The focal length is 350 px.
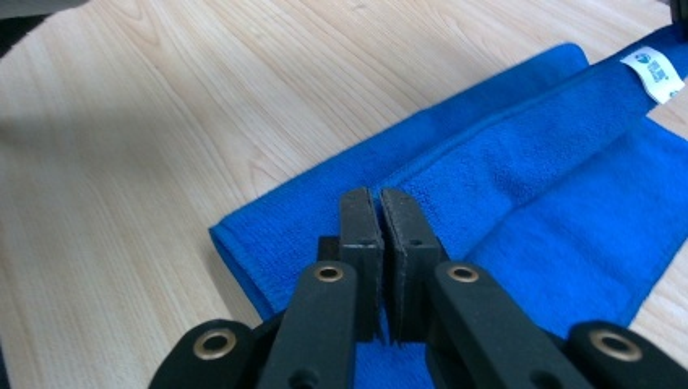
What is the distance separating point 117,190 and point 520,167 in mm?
216

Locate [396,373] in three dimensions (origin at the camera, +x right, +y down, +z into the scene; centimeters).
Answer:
(2.0, 6.8, 13.3)

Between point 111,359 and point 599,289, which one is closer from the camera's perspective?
point 111,359

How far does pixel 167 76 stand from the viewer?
244mm

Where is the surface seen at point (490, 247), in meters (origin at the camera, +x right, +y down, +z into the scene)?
(0.078, 0.028, 0.185)

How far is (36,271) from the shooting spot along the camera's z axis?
0.526ft

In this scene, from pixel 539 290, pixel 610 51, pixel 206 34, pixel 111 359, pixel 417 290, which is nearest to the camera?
pixel 417 290

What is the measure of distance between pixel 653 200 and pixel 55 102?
14.72 inches

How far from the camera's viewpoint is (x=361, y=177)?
7.89 inches

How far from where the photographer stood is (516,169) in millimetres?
187

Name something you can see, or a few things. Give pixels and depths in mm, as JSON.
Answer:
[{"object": "towel", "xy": [521, 154], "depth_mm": 189}]

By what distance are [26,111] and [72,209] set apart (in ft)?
0.289

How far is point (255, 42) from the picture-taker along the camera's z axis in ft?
0.902

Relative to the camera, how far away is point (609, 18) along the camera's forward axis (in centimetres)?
34.7

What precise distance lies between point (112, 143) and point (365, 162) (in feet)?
0.490

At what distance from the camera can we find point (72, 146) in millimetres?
202

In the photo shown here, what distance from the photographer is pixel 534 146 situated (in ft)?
0.627

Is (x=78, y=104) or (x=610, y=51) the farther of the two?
(x=610, y=51)
